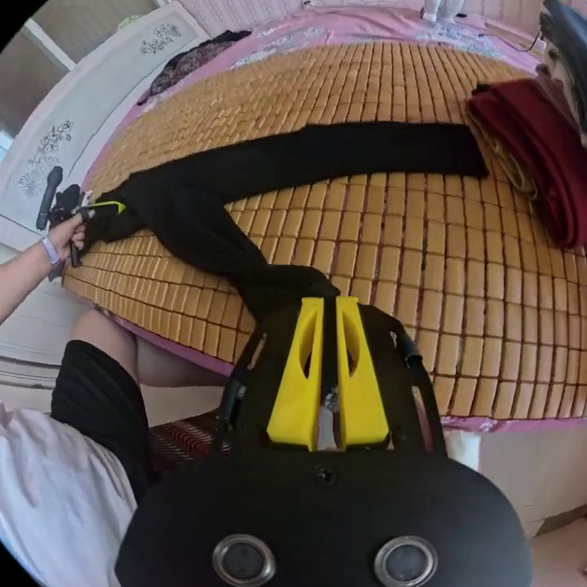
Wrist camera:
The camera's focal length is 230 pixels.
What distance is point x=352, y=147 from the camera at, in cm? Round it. 30
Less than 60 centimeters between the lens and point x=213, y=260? yes
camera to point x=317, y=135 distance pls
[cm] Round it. 33
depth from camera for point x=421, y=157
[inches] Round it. 10
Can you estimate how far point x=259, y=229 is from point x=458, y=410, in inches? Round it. 14
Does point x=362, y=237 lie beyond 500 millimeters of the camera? no
